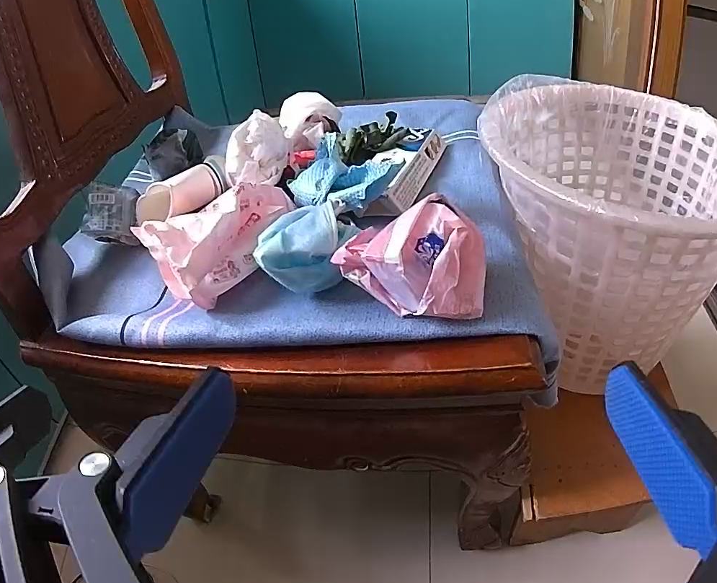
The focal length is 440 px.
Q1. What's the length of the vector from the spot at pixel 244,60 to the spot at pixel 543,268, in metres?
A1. About 1.520 m

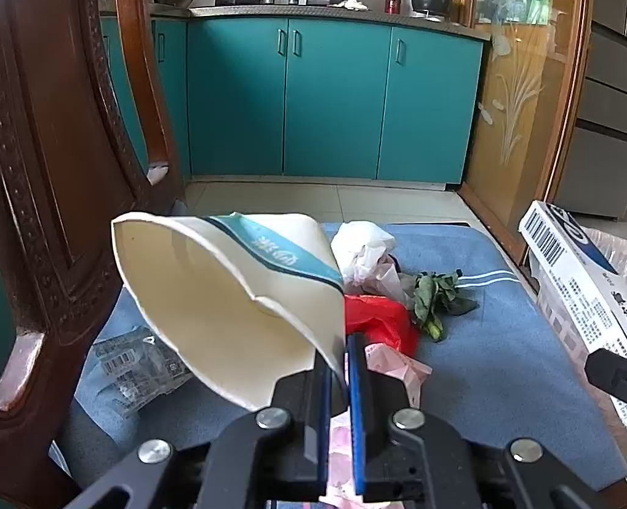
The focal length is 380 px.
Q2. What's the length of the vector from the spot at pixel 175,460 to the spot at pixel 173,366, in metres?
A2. About 0.202 m

